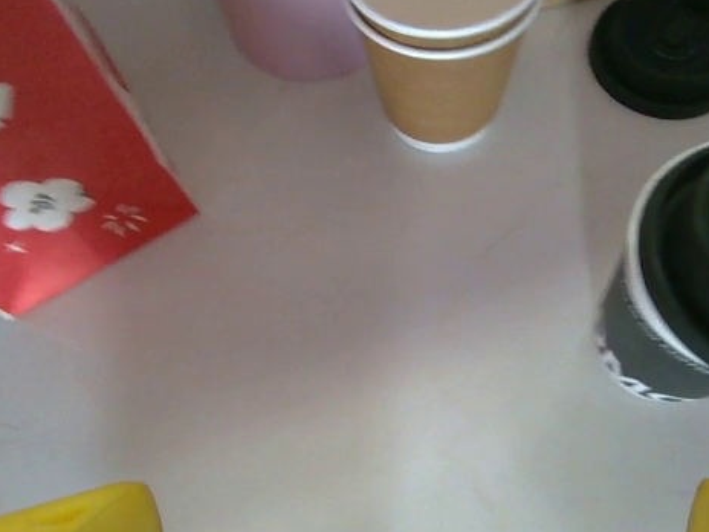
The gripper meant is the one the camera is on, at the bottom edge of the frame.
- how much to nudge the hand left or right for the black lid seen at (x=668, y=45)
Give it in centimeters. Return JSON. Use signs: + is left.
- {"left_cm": -13.7}
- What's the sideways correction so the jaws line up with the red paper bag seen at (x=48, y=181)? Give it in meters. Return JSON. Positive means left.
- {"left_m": 0.155}
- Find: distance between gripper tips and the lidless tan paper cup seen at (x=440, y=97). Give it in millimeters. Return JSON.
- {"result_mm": 220}
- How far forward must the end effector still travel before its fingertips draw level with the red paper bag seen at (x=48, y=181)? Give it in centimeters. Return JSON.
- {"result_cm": 17.3}
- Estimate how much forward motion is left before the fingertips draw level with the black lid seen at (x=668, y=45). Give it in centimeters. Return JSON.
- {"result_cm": 28.7}
